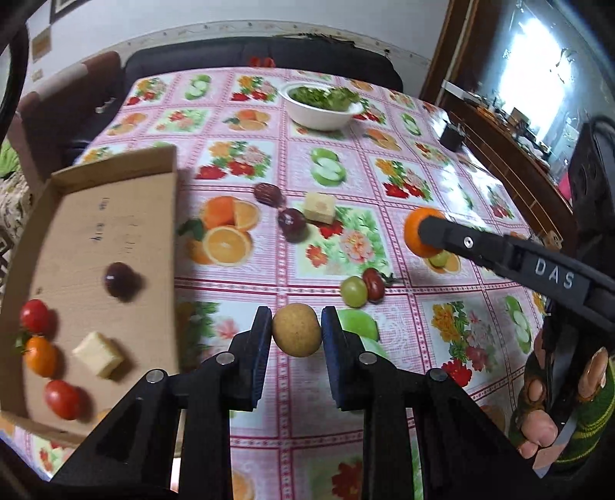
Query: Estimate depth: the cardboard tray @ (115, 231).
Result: The cardboard tray @ (115, 231) sits about 0.193 m away.
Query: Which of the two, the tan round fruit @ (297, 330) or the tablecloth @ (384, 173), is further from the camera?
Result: The tablecloth is the farther one.
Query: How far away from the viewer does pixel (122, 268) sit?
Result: I'd say 0.153 m.
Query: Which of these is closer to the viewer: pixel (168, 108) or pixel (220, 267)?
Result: Pixel (220, 267) is nearer the lens.
